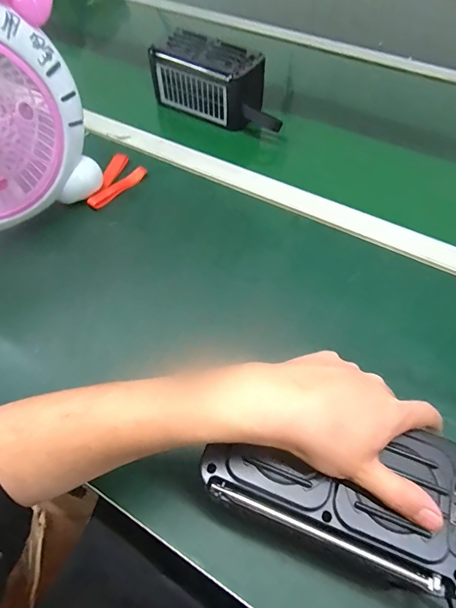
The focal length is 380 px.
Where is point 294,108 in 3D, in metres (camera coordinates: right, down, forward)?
(0.204, -0.600, 1.156)

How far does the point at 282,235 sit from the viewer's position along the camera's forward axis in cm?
47.7

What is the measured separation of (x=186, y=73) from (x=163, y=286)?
356 mm

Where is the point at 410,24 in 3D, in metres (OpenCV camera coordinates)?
(0.426, -0.652, 0.879)

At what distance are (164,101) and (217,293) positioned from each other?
0.410m

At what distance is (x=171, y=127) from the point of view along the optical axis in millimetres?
711

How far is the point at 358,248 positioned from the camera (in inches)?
18.57

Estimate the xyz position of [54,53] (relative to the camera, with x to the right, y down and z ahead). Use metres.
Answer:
(-0.190, -0.274, 0.412)

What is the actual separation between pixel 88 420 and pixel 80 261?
28.2 centimetres

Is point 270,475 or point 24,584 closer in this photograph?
point 270,475

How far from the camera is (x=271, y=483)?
0.251m

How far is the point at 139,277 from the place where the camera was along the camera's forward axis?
1.542ft

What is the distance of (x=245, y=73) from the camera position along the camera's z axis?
0.555 meters

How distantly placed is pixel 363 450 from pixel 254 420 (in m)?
0.071

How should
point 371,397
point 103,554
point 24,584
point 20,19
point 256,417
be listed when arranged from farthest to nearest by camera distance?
point 24,584 → point 103,554 → point 20,19 → point 371,397 → point 256,417

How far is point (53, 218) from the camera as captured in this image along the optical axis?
0.488 meters

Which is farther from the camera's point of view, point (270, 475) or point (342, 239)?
point (342, 239)

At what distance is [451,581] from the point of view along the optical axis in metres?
0.219

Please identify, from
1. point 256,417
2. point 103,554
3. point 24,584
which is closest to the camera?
point 256,417

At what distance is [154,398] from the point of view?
0.236 metres

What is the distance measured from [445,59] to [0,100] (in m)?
0.910

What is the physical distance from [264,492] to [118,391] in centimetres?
11.8
